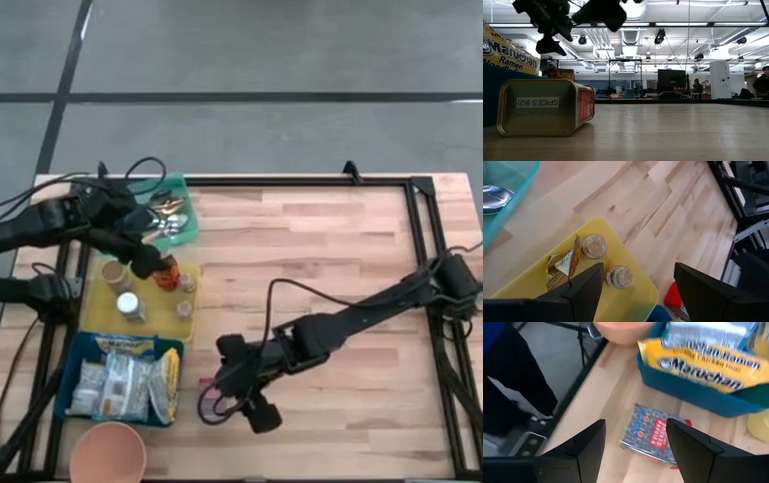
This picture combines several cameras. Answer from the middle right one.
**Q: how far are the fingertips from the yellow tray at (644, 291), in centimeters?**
18.9

